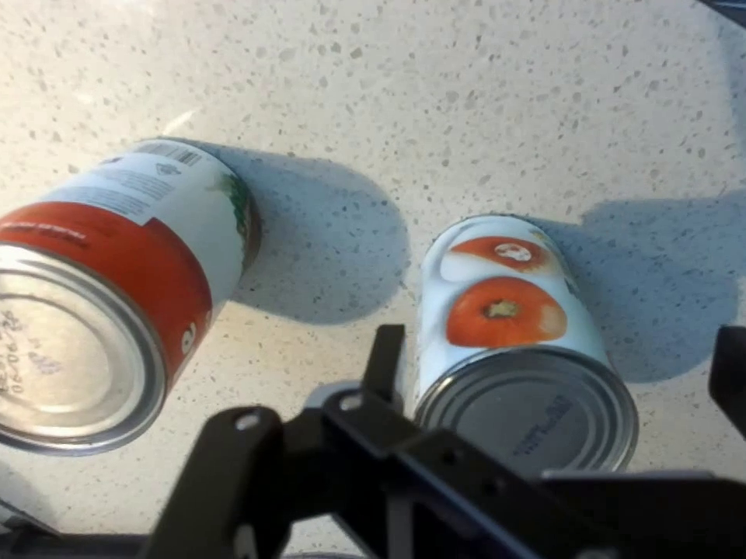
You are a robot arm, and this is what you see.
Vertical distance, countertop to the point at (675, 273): 0.0 cm
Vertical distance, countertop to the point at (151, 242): 8.3 cm
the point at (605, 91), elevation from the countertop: 0.0 cm
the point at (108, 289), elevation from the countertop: 11.0 cm
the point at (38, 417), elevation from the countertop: 11.0 cm
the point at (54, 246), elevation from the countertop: 10.6 cm
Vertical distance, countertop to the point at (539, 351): 10.7 cm
